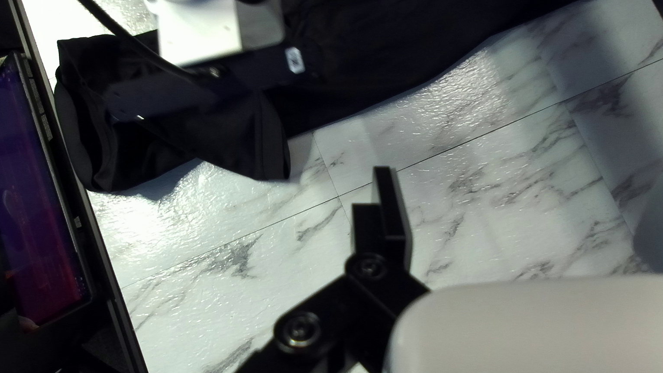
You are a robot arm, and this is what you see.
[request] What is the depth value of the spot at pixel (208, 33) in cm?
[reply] 35
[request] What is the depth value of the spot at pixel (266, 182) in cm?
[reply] 59
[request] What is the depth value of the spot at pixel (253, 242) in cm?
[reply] 58
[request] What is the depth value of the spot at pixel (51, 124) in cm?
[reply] 62
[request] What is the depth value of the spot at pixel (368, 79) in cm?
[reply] 58
